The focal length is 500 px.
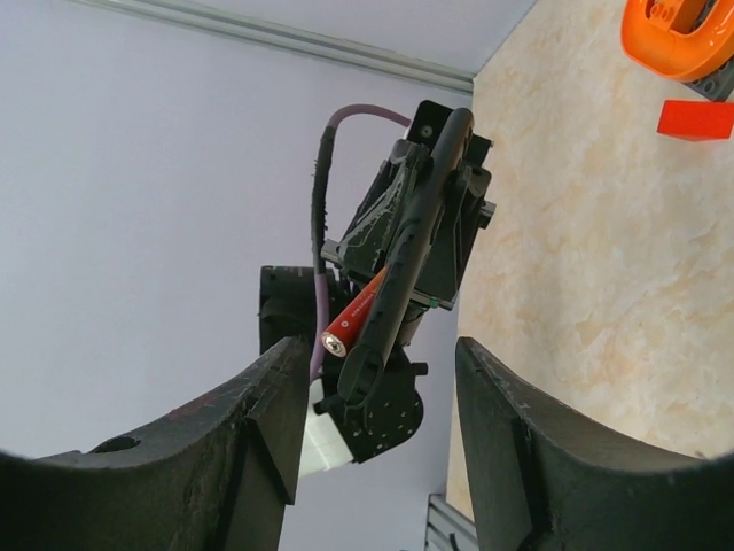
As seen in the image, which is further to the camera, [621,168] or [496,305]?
[496,305]

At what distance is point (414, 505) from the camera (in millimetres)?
793

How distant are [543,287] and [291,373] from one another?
49.2 centimetres

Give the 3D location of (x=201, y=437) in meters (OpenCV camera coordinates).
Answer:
(-0.025, 0.025, 0.076)

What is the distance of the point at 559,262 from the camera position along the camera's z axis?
536mm

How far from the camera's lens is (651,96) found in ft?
1.404

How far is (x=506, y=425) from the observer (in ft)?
0.279

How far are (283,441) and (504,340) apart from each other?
0.556 meters

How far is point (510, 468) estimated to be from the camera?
0.082 meters

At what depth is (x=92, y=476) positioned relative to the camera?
0.043m

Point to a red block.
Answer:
(699,118)

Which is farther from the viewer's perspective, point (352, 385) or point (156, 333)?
point (156, 333)

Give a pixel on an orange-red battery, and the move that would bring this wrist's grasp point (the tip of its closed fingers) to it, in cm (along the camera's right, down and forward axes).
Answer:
[357, 313], offset (-0.7, -0.9, 1.4)

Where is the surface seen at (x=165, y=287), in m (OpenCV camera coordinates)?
(-0.302, 0.018, 0.763)

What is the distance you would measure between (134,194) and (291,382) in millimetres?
752

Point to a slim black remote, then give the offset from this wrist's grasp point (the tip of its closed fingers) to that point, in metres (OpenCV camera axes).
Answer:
(416, 219), offset (0.015, -0.042, 0.036)

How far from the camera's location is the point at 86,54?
2.618 feet

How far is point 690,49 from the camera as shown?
35.9 centimetres

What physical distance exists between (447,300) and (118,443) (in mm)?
208
